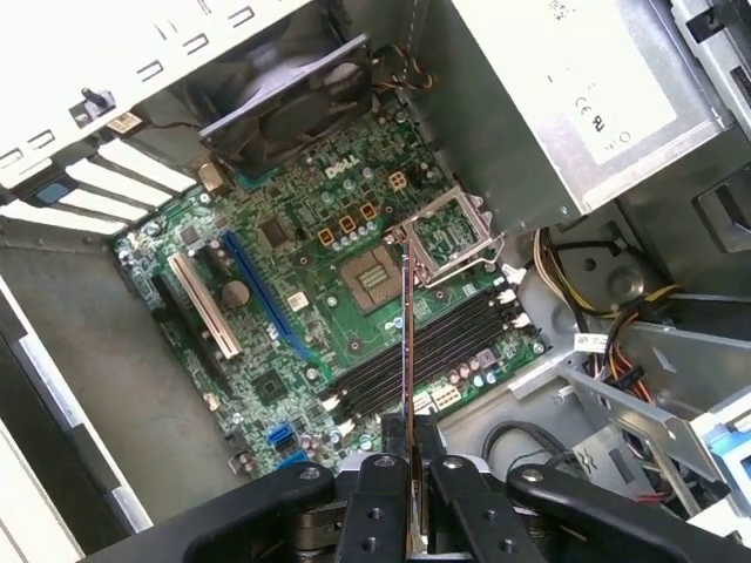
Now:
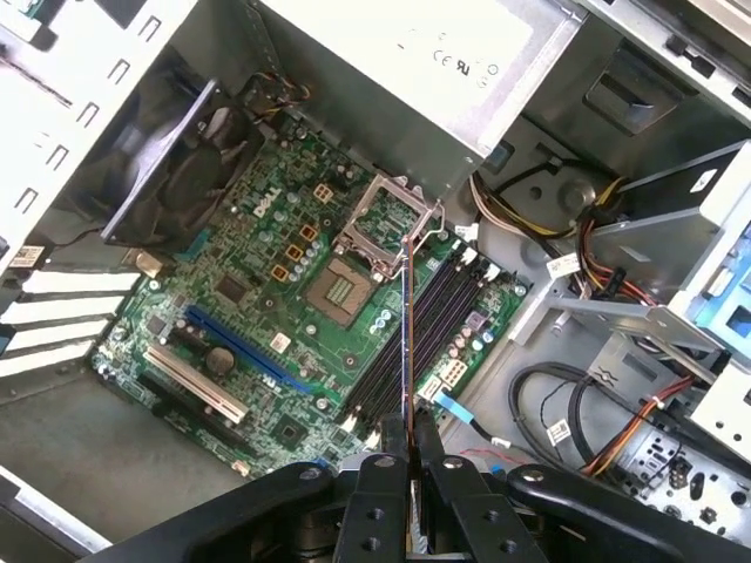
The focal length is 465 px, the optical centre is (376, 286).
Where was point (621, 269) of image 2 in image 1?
[640, 368]
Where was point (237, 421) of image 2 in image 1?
[228, 357]
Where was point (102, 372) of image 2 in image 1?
[122, 257]
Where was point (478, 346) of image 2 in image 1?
[478, 382]
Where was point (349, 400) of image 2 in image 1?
[339, 381]
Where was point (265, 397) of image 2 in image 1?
[263, 345]
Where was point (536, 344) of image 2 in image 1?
[530, 403]
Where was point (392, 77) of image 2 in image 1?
[529, 104]
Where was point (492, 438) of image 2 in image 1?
hidden
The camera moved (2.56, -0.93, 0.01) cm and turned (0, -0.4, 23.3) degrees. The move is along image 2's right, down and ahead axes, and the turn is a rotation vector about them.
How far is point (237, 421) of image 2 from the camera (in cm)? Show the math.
In image 1: (228, 357)
Lens distortion: small
With the camera's turn undone = (228, 357) rotated by (0, 0.4, -23.3) degrees = (272, 409)
Disparity in x = 272 - 237 = 35 px
Pixels from centre = 272 - 376 = -104 px
Depth = (focal length · move right - pixels from centre · move ahead) / disparity = (465 · 2.56 - (-104) · 0.01) / 35 = (1190.4 - (-1.04)) / 35 = 1191.44 / 35 = 34.0 cm
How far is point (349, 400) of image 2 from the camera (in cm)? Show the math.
In image 1: (339, 381)
Lens distortion: small
With the camera's turn undone = (339, 381) rotated by (0, 0.4, -23.3) degrees = (383, 387)
Disparity in x = 383 - 349 = 34 px
Pixels from centre = 383 - 376 = 7 px
Depth = (focal length · move right - pixels from centre · move ahead) / disparity = (465 · 2.56 - 7 · 0.01) / 34 = (1190.4 - 0.07) / 34 = 1190.33 / 34 = 35.0 cm
